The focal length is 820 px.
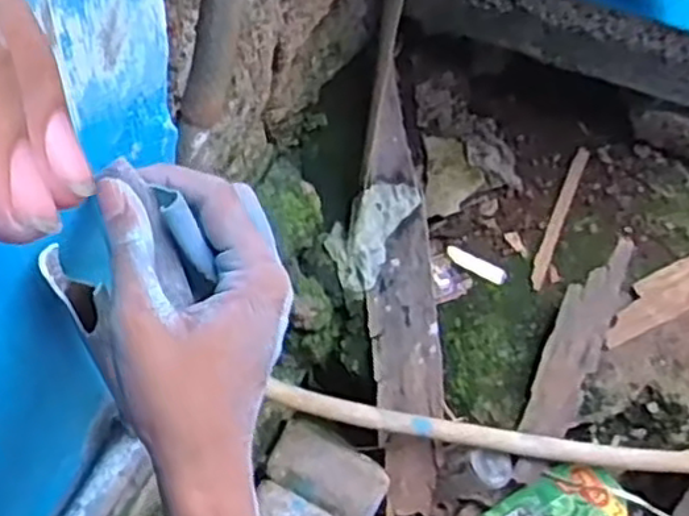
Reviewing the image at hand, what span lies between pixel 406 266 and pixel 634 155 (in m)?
0.243

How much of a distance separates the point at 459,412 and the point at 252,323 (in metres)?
0.471

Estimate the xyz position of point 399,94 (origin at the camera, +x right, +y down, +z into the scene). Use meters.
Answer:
(0.046, -0.153, 0.802)

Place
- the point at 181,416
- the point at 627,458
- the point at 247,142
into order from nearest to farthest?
1. the point at 181,416
2. the point at 247,142
3. the point at 627,458

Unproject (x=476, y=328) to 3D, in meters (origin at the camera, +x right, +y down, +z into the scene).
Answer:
(0.113, 0.065, 0.771)

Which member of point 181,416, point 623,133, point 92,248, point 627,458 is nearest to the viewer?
point 181,416

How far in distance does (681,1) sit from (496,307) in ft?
0.925

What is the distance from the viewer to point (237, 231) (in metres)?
0.330

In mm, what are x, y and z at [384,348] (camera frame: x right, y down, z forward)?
(31, 83, 760)

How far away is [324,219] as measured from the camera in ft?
2.558

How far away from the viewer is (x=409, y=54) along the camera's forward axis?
844mm

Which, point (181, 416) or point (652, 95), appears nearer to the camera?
point (181, 416)

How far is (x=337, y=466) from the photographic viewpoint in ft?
2.353

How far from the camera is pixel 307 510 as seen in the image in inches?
27.43

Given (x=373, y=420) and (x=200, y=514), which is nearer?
(x=200, y=514)

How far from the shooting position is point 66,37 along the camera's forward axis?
263 millimetres

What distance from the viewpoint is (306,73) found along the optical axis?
2.465ft

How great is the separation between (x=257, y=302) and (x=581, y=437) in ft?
1.750

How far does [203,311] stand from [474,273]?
1.632 feet

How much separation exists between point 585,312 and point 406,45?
1.009 feet

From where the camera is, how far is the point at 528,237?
80.2 cm

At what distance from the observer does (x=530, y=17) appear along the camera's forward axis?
0.742 m
